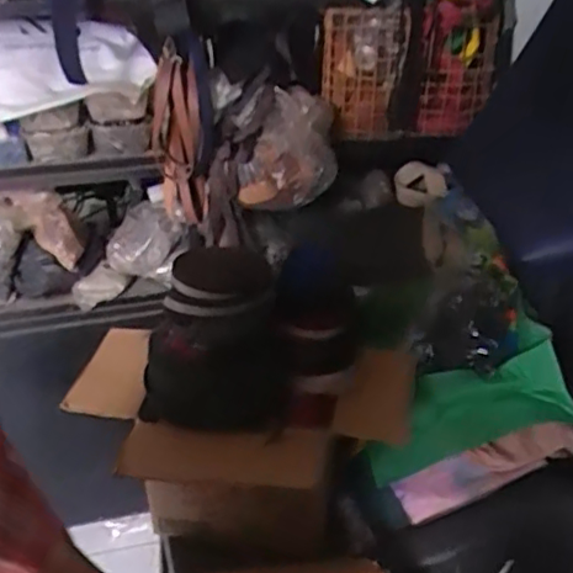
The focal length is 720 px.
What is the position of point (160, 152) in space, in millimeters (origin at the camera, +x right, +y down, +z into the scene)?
(-205, -219, 1181)

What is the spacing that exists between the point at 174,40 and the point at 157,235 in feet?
1.19

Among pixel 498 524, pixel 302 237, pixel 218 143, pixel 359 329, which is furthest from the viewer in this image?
pixel 302 237

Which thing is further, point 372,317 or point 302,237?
point 302,237

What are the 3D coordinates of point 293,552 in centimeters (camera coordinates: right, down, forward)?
(1.0, 37.3, 99.6)

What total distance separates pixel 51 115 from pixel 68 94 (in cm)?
4.4

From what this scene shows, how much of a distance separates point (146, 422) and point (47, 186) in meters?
0.49

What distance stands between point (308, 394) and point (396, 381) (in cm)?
13.1

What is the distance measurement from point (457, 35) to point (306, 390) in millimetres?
620

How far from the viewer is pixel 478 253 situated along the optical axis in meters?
1.28

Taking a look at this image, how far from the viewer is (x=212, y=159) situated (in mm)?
1188

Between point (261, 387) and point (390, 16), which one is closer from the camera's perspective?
point (261, 387)

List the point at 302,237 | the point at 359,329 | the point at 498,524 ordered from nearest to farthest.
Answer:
the point at 498,524 → the point at 359,329 → the point at 302,237

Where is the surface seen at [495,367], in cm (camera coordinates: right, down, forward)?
(32.0, 12.4, 108.4)

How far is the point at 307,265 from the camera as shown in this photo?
134.3 centimetres

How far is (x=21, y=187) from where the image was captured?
122.6cm

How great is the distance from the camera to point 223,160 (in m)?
1.22

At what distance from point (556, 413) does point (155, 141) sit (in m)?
0.77

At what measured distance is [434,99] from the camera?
1.24 meters

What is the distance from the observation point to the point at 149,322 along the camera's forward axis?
1270 millimetres

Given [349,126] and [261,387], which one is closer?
[261,387]

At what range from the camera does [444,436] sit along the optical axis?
1171 millimetres

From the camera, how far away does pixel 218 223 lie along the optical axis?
4.107 feet
